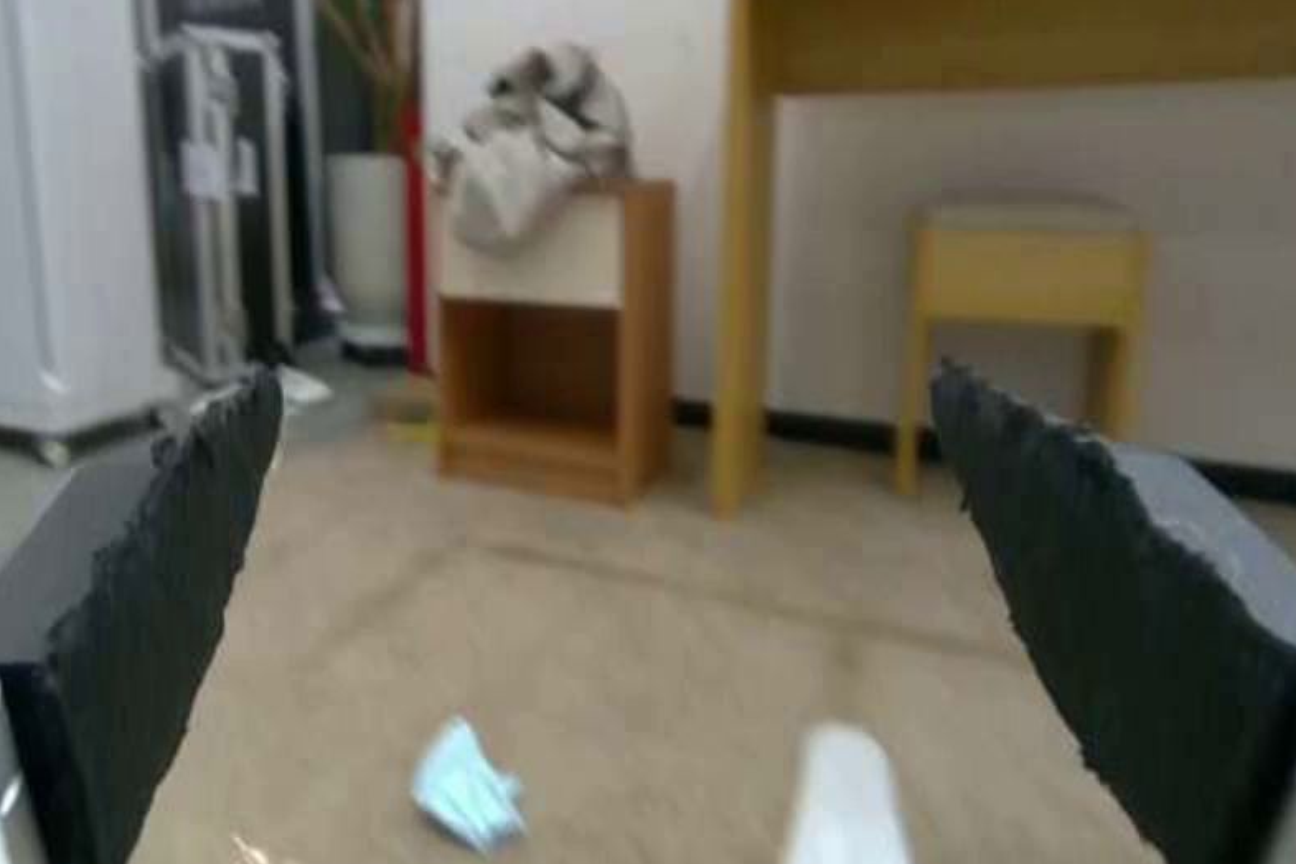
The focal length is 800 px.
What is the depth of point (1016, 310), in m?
1.336
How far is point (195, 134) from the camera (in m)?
2.061
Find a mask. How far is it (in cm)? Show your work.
Location: (467, 790)
Opposite edges: (425, 748), (514, 836)
Size in the image = √((514 − 425)² + (836 − 748)²) = 125 px
Actual size ≈ 11.7 cm
Distance from the camera = focal length × actual size / size in the image = 800 × 11.7 / 125 = 74.9 cm
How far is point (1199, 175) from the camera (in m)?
1.416
